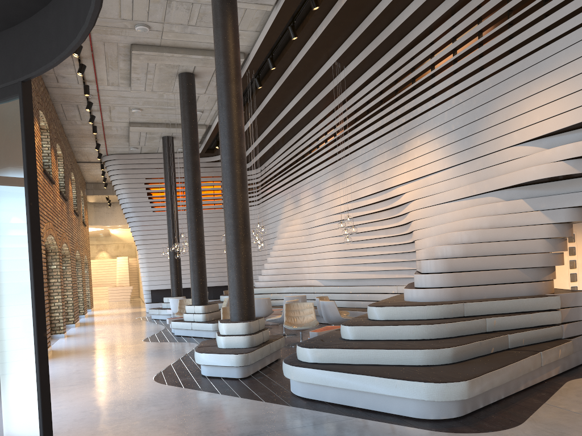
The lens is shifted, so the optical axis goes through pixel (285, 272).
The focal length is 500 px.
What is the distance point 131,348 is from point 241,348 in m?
3.98

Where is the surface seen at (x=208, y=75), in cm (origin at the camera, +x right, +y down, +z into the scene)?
(-178, -456, 1163)

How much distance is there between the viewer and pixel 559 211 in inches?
246

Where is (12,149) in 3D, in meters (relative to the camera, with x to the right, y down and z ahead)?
(-1.42, -0.64, 2.61)

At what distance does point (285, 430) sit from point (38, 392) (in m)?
2.38

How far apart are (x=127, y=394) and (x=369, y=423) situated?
3.14m

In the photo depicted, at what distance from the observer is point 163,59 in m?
10.6

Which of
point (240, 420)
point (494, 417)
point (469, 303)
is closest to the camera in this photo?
point (494, 417)

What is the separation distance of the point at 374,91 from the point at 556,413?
7612mm

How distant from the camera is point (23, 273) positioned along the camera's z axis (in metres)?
2.61

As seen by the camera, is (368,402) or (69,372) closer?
(368,402)

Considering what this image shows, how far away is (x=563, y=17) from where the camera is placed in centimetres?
581

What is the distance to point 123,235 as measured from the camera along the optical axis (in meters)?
38.9

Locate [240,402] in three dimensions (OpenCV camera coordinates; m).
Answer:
(-0.49, 1.42, 5.43)

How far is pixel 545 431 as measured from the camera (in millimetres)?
4021

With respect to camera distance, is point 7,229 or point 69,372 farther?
point 69,372

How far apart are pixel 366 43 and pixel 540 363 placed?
6781 mm

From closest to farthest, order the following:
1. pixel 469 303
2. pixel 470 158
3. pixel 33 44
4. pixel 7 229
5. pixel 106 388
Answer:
pixel 33 44 → pixel 7 229 → pixel 469 303 → pixel 106 388 → pixel 470 158

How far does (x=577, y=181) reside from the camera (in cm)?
616

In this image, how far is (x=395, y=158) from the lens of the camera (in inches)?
372

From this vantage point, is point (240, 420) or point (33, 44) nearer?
point (33, 44)

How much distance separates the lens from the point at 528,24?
20.7ft

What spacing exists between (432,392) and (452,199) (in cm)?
434
